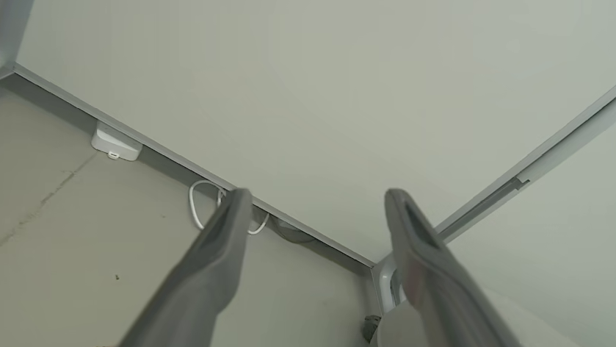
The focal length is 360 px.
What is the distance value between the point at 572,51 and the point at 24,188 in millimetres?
1011

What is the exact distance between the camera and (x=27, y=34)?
2.145 ft

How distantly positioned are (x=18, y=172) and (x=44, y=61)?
0.702 feet

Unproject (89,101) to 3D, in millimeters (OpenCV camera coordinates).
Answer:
(-430, -143, 723)

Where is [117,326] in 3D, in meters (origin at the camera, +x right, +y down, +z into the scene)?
(-0.290, 0.233, 0.554)

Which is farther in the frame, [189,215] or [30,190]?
[189,215]

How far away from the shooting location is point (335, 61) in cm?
66.4

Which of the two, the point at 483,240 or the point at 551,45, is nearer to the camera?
the point at 551,45

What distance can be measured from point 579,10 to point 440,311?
0.774 meters

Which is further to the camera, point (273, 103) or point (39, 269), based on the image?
point (273, 103)

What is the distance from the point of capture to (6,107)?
0.699 meters

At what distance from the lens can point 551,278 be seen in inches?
39.15

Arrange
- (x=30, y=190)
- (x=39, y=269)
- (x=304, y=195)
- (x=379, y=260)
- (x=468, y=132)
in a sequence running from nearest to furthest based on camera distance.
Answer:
(x=39, y=269)
(x=30, y=190)
(x=468, y=132)
(x=304, y=195)
(x=379, y=260)

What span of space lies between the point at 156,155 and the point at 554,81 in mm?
878

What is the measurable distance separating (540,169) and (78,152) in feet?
3.263

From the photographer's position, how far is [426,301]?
0.071 m

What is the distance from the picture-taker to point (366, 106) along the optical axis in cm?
71.2

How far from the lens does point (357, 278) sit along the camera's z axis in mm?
1013

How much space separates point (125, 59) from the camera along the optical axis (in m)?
0.673

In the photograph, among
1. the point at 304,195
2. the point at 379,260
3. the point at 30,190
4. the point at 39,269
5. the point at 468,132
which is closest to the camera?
the point at 39,269

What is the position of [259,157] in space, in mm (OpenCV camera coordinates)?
(-104, -35, 788)

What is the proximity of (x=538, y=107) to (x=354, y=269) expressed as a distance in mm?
630

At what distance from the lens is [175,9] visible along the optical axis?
0.622m
